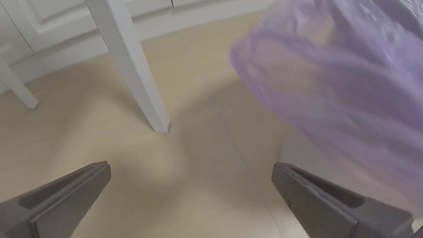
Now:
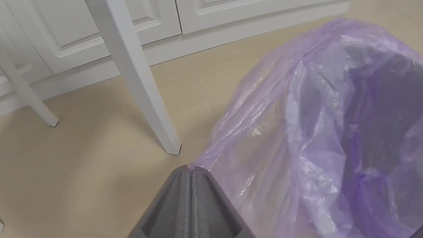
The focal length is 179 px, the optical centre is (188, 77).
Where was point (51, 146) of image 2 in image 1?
[30, 130]
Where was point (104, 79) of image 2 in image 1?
[89, 57]
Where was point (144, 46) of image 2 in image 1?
[133, 19]
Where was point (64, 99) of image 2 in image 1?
[47, 80]
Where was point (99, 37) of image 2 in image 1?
[83, 7]
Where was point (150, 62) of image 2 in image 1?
[140, 37]
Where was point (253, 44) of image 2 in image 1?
[249, 20]
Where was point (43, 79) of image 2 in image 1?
[24, 59]
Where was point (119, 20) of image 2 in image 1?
out of view
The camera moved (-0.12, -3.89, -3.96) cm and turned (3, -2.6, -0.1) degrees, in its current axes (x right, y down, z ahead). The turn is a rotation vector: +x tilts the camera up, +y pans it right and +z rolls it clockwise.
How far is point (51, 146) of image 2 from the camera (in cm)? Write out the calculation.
Same point in image 1: (30, 130)
Lens distortion: too large to triangulate
Depth by eye: about 38.7 cm
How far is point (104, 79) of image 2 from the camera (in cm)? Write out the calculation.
Same point in image 1: (89, 57)
Lens distortion: too large to triangulate
Depth by eye: about 53.9 cm
